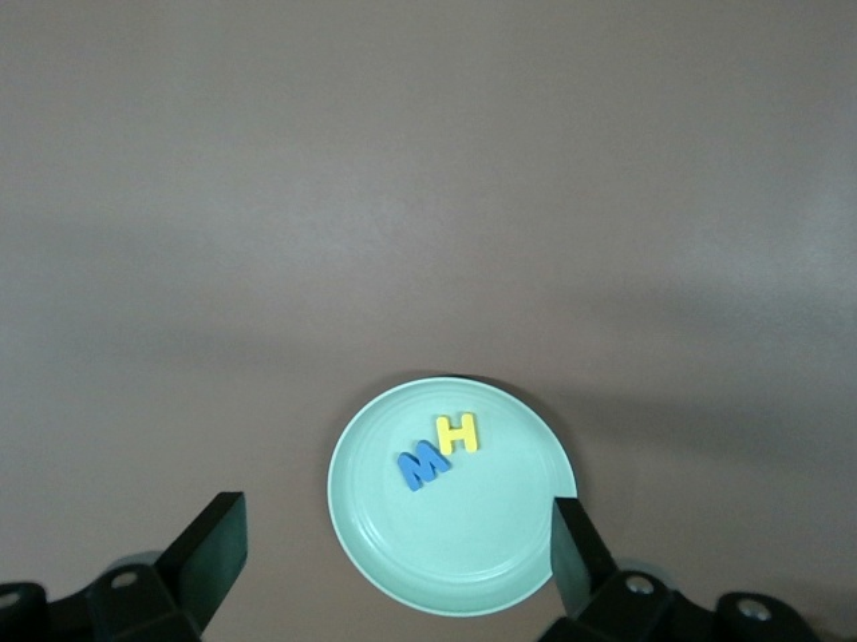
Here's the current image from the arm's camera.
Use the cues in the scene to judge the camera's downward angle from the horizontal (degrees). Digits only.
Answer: 79
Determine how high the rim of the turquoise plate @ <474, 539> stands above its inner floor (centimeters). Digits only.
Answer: 2.1
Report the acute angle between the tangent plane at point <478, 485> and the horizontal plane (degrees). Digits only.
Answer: 1
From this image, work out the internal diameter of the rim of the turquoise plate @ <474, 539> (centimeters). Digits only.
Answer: 19.1
